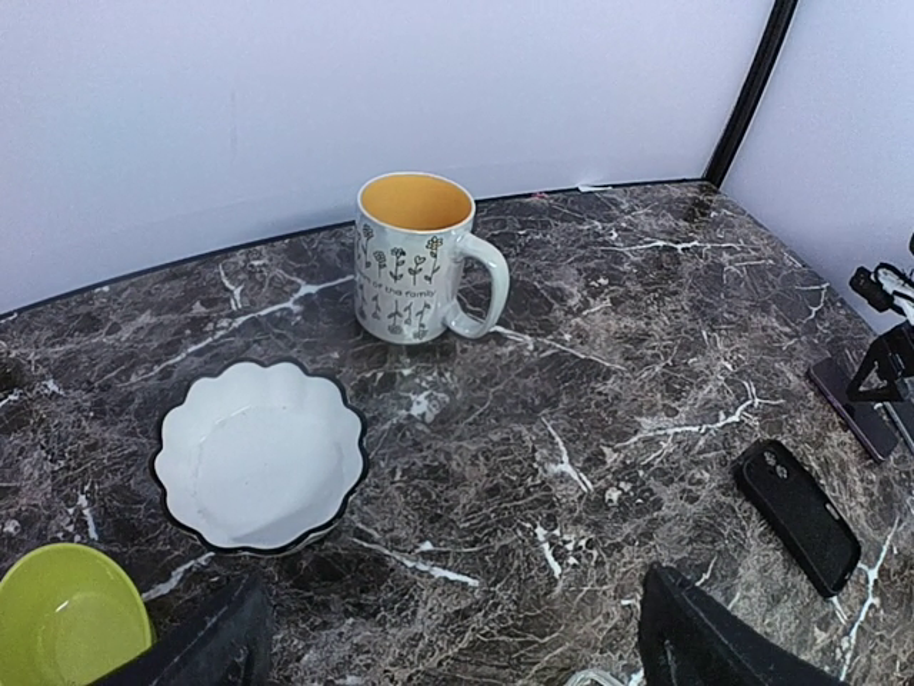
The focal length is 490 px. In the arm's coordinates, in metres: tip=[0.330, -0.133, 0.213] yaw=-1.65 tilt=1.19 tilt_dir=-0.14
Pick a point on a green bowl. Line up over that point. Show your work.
Green bowl: pixel (74, 620)
Spot straight below the gripper: (402, 682)
Offset right in the image ≈ -0.202 m
Offset up in the image ≈ -0.002 m
Image right, in the arm's axes = (cos(yaw), sin(yaw)) = (cos(-1.65), sin(-1.65)) = (-0.079, -0.997)
Image up, in the arm's axes = (-sin(yaw), cos(yaw)) = (0.997, -0.079)
Move = offset right × image right + offset up × image up = -0.202 × (-0.079, -0.997) + (-0.002) × (0.997, -0.079) = (0.014, 0.202) m
Goal = tip + move = (0.330, -0.133) + (0.014, 0.202) = (0.344, 0.069) m
Distance to move = √(0.014² + 0.202²) = 0.202 m
Lined up to begin with (within 0.02 m)? 0.202 ≥ 0.02, so no
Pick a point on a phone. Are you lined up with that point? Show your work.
Phone: pixel (789, 496)
Spot straight below the gripper: (402, 682)
Offset right in the image ≈ 0.330 m
Offset up in the image ≈ 0.119 m
Image right, in the arm's axes = (cos(yaw), sin(yaw)) = (cos(-1.65), sin(-1.65)) = (-0.079, -0.997)
Image up, in the arm's axes = (-sin(yaw), cos(yaw)) = (0.997, -0.079)
Move = offset right × image right + offset up × image up = 0.330 × (-0.079, -0.997) + 0.119 × (0.997, -0.079) = (0.093, -0.338) m
Goal = tip + move = (0.330, -0.133) + (0.093, -0.338) = (0.423, -0.471) m
Distance to move = √(0.093² + (-0.338)²) = 0.351 m
Lined up (within 0.02 m)? 0.351 ≥ 0.02, so no
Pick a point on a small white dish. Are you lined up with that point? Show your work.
Small white dish: pixel (262, 460)
Spot straight below the gripper: (402, 682)
Offset right in the image ≈ -0.101 m
Offset up in the image ≈ 0.135 m
Image right, in the arm's axes = (cos(yaw), sin(yaw)) = (cos(-1.65), sin(-1.65)) = (-0.079, -0.997)
Image up, in the arm's axes = (-sin(yaw), cos(yaw)) = (0.997, -0.079)
Move = offset right × image right + offset up × image up = -0.101 × (-0.079, -0.997) + 0.135 × (0.997, -0.079) = (0.143, 0.090) m
Goal = tip + move = (0.330, -0.133) + (0.143, 0.090) = (0.473, -0.043) m
Distance to move = √(0.143² + 0.090²) = 0.169 m
Lined up (within 0.02 m)? 0.169 ≥ 0.02, so no
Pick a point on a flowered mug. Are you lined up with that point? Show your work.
Flowered mug: pixel (423, 306)
Spot straight below the gripper: (402, 682)
Offset right in the image ≈ 0.001 m
Offset up in the image ≈ 0.256 m
Image right, in the arm's axes = (cos(yaw), sin(yaw)) = (cos(-1.65), sin(-1.65)) = (-0.079, -0.997)
Image up, in the arm's axes = (-sin(yaw), cos(yaw)) = (0.997, -0.079)
Move = offset right × image right + offset up × image up = 0.001 × (-0.079, -0.997) + 0.256 × (0.997, -0.079) = (0.255, -0.021) m
Goal = tip + move = (0.330, -0.133) + (0.255, -0.021) = (0.585, -0.154) m
Distance to move = √(0.255² + (-0.021)²) = 0.256 m
Lined up (within 0.02 m)? 0.256 ≥ 0.02, so no
